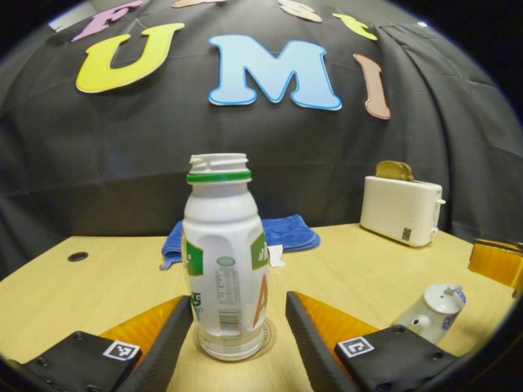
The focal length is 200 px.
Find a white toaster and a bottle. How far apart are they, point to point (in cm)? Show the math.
White toaster: pixel (401, 202), depth ≈ 36.2 cm
Bottle: pixel (225, 258), depth ≈ 10.7 cm
Offset in the image plane ≈ 40.5 cm
Depth offset = 36.2 - 10.7 = 25.5 cm
Straight-line distance = sqrt(offset in the image plane^2 + depth offset^2) = sqrt(40.5^2 + 25.5^2) = 47.9 cm
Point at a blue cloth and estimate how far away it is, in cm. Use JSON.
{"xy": [288, 231], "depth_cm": 44.8}
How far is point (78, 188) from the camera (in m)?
0.47
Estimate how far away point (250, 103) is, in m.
0.46
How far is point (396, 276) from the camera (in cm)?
25.1
